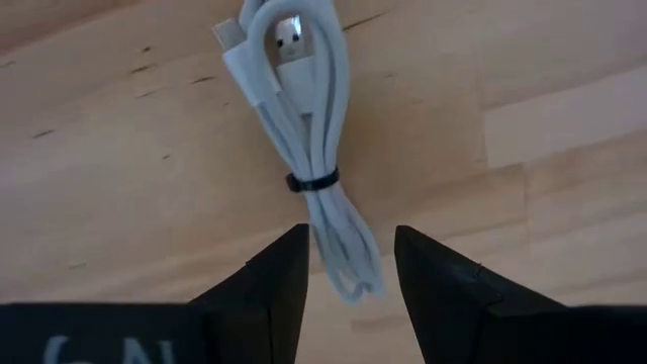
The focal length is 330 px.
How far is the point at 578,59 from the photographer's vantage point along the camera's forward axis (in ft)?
0.327

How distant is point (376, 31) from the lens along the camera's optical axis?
96 millimetres

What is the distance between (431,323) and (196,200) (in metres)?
0.086

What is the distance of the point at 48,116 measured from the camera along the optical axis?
0.105 m

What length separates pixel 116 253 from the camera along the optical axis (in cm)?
12.6

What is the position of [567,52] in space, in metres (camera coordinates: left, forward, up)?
(-0.074, 0.099, 0.041)

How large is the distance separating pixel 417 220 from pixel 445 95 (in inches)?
1.80

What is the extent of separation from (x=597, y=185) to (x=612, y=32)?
5.2 centimetres

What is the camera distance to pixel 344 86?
91 millimetres

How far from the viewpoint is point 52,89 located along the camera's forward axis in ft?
0.332

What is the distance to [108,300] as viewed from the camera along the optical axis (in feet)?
0.448

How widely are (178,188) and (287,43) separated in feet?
0.207

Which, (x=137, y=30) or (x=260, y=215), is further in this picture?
(x=260, y=215)

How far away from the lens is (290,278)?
0.241ft

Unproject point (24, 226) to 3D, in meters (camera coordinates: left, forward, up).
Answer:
(0.112, 0.121, -0.016)

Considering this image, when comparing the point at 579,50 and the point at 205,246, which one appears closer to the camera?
the point at 579,50

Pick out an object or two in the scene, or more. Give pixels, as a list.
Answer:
- white-grey USB-C cable (308,152)

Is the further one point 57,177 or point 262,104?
point 57,177
